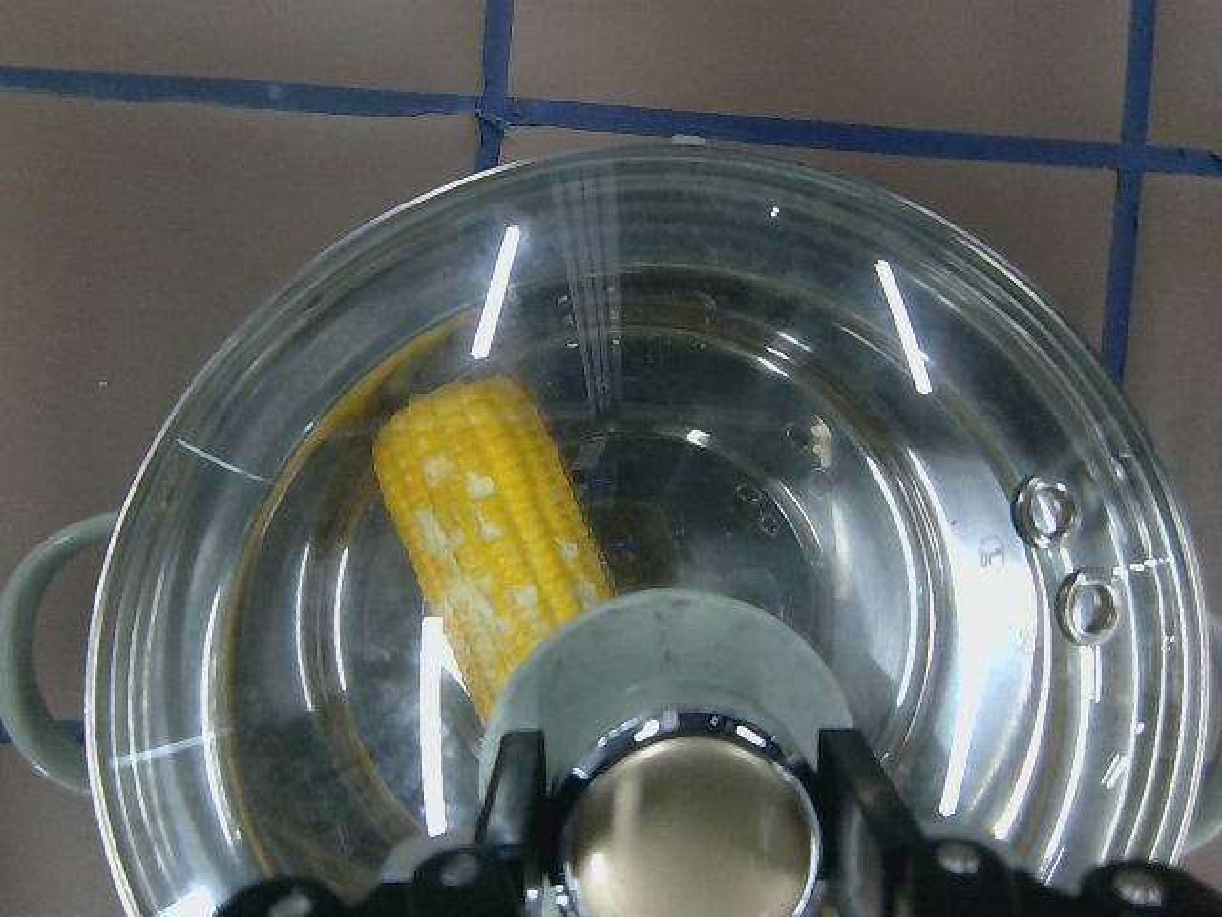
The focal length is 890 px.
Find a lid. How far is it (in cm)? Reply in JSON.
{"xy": [808, 409], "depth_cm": 26.8}
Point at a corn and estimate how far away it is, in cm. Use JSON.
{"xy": [478, 491], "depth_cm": 23.1}
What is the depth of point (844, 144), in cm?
32.7
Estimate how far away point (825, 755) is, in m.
0.149
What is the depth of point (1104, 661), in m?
0.206
